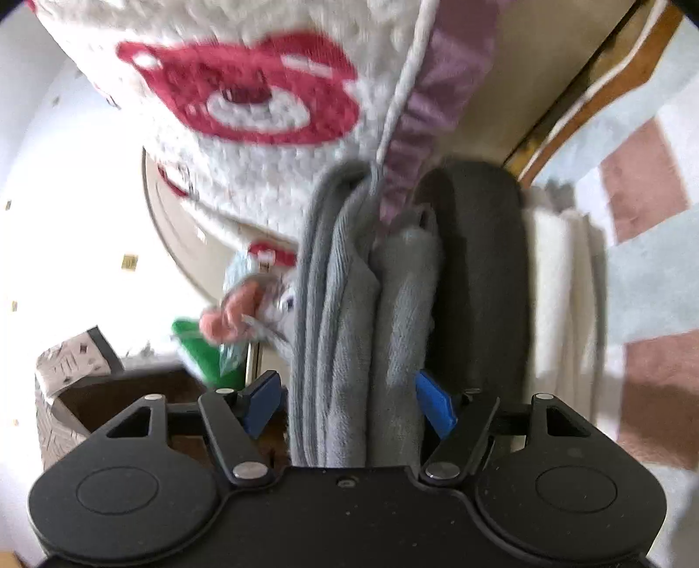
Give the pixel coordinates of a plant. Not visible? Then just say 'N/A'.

N/A

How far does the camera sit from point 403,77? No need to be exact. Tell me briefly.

Estimated at 201 mm.

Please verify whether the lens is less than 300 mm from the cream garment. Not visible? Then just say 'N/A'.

yes

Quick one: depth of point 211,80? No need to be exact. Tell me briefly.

Roughly 245 mm from the viewpoint.

